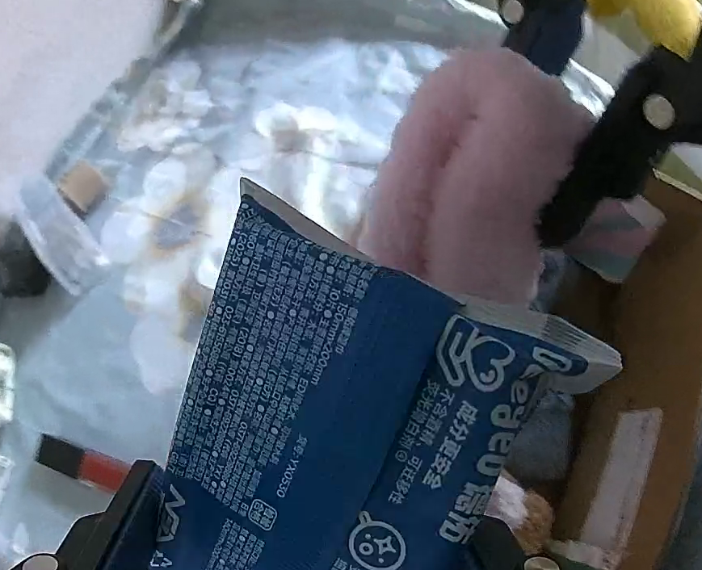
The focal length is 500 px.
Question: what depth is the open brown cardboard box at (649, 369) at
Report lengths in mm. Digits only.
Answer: 238

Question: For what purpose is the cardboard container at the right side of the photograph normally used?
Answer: Storing or transporting items

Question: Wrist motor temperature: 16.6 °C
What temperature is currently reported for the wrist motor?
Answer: 16.6 °C

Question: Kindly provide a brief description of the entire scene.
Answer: A blue packet printed with white text is in the foreground, with black gripper parts visible at the bottom edge. Behind it, a fluffy pink item is next to another black gripper, and an open cardboard box is at the right. A pale floral surface on the left holds several small objects, including a red-and-black one.

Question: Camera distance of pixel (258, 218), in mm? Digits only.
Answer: 91

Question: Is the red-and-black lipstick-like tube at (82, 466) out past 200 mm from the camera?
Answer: yes

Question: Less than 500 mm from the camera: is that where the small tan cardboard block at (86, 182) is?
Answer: yes

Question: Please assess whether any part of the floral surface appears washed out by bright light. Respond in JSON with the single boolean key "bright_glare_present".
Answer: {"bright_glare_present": true}

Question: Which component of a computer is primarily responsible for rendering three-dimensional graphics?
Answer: The graphics processing unit (GPU)

